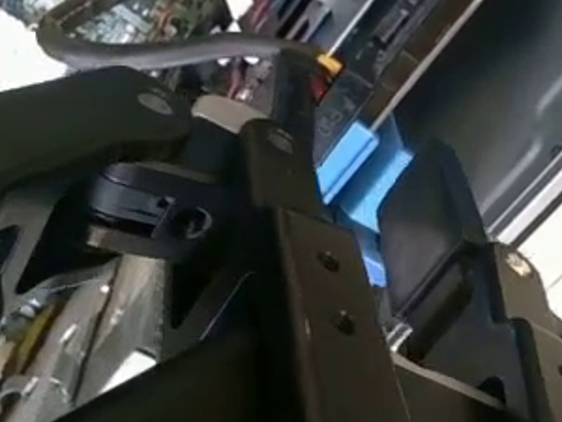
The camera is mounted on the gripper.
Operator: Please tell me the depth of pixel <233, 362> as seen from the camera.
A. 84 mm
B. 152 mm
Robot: A. 84 mm
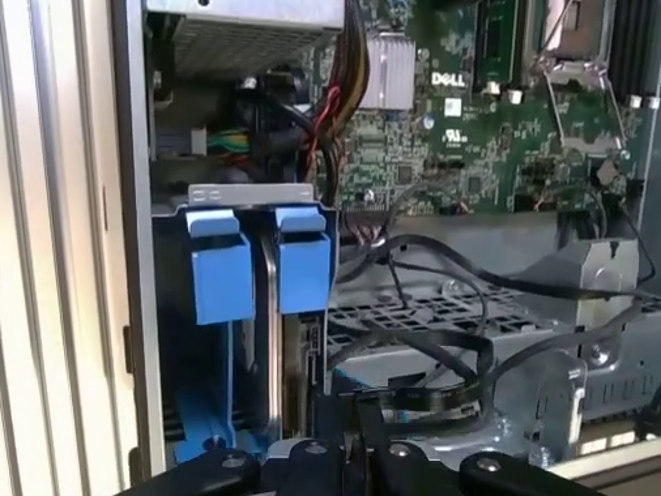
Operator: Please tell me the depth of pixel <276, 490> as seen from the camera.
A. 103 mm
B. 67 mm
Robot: A. 103 mm
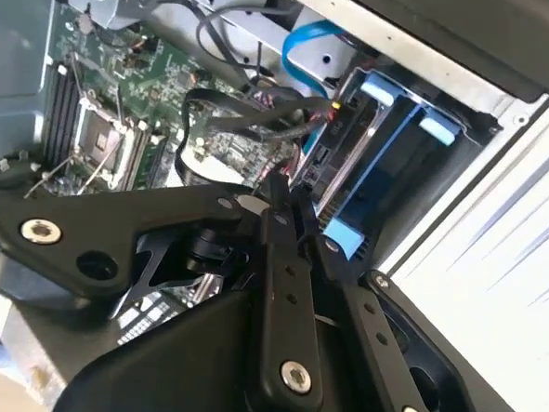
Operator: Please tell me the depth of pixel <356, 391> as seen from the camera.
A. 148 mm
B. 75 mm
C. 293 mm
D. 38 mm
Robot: B. 75 mm
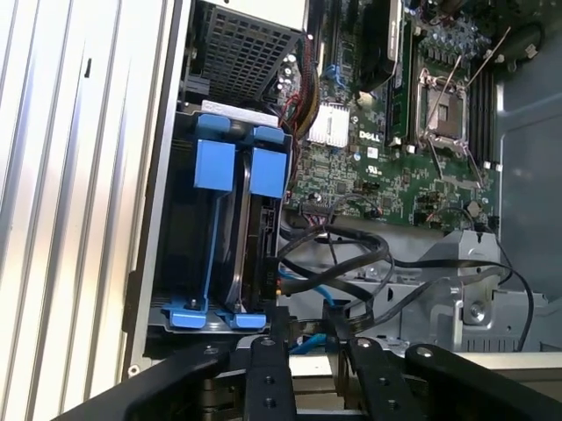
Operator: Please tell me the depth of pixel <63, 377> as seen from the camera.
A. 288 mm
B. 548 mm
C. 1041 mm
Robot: A. 288 mm
